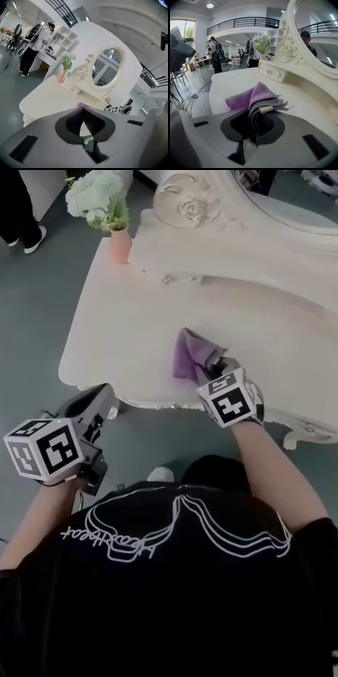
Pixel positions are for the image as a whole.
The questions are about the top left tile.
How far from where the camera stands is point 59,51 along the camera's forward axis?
6.230 feet

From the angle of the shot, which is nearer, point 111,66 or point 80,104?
point 80,104

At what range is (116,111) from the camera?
18.1 centimetres

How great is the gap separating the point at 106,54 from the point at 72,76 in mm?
3751

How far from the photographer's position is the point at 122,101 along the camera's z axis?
0.894 m

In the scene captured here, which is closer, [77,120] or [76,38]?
[77,120]

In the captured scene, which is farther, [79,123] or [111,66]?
[111,66]

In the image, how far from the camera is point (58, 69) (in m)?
1.702

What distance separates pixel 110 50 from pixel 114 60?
791mm

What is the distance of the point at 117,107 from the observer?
208 mm

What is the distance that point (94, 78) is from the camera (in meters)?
3.357

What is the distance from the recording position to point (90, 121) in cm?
8.1

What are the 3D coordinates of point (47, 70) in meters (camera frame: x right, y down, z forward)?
(-1.815, -0.686, 2.039)

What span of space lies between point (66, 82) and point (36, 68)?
6.513 ft

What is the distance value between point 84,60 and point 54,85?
53.94 inches

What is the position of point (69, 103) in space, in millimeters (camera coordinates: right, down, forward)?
(-95, 127, 306)

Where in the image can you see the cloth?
(81,105)

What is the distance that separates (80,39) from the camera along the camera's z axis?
1.482 m
